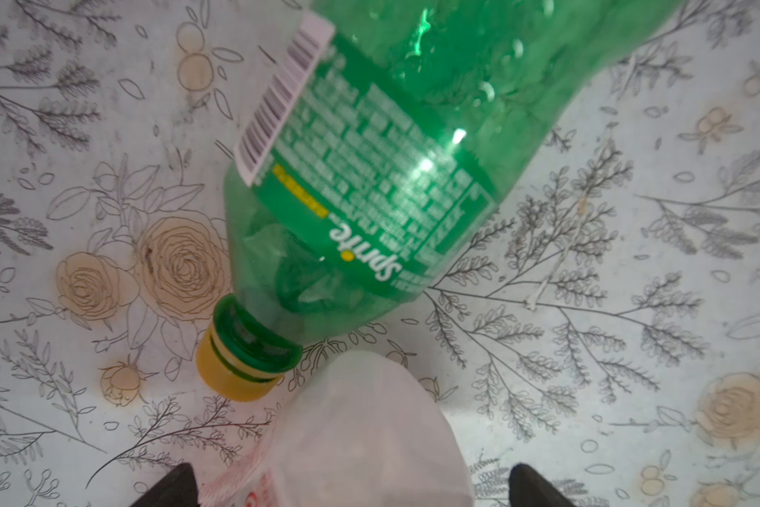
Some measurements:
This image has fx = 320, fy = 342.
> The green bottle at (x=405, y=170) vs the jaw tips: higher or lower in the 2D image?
higher
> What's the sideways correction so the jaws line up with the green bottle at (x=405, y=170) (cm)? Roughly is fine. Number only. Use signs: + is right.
1
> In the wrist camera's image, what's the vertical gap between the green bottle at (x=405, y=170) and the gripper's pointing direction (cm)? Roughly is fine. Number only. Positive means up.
8
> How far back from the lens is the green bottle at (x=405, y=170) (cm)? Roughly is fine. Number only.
6
